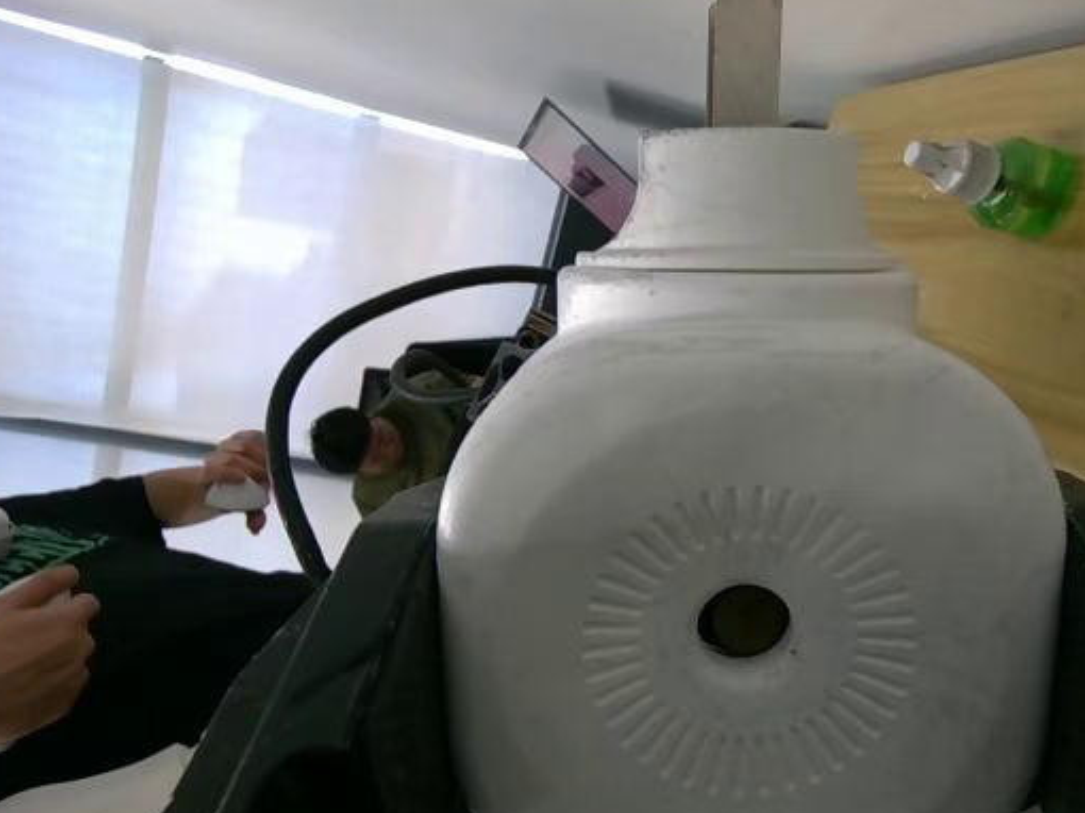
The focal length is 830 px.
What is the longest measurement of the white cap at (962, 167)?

4.4 centimeters.

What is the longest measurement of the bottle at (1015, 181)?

8.1 centimeters.

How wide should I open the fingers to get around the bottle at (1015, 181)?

3.6 centimeters.

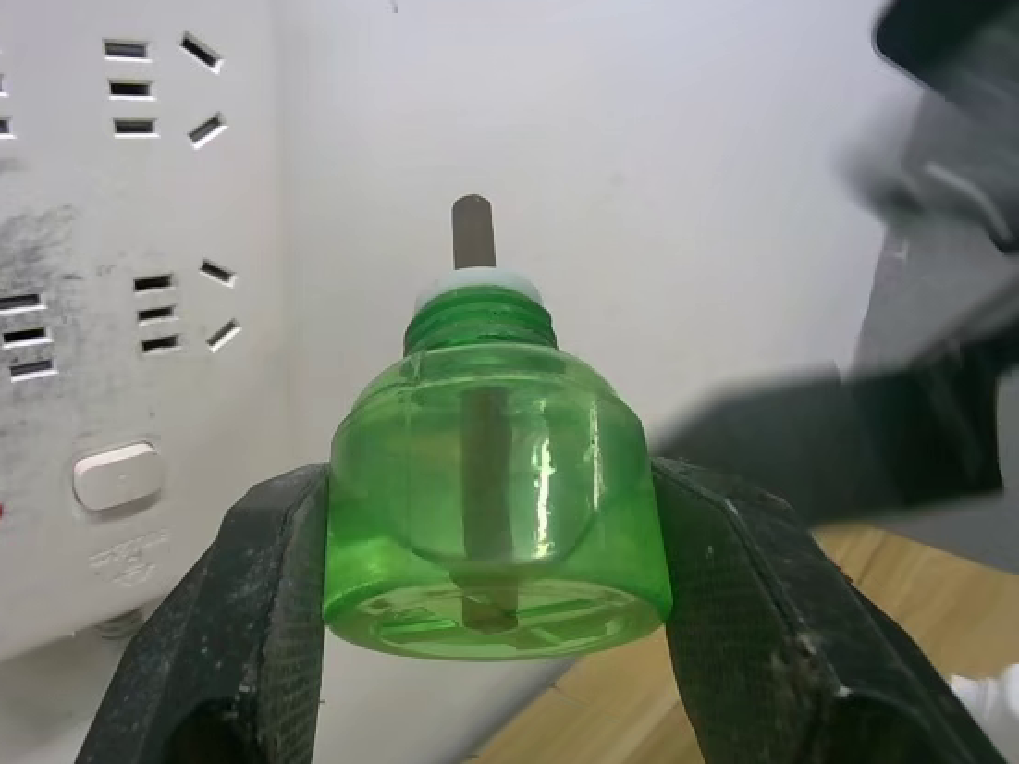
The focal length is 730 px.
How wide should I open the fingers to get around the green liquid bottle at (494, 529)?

4.0 centimeters.

